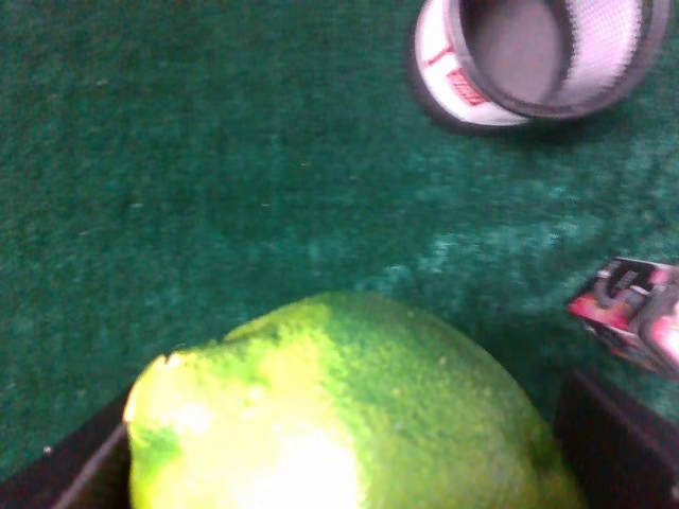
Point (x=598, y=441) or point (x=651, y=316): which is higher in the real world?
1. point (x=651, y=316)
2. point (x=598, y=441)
2.
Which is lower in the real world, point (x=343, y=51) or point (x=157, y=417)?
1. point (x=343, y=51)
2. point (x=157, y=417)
1.
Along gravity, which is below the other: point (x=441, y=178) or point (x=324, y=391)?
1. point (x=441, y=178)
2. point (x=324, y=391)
1.
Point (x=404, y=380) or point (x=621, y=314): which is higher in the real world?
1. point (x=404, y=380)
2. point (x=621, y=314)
1.
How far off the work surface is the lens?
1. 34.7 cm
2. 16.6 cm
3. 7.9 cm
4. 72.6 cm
1.
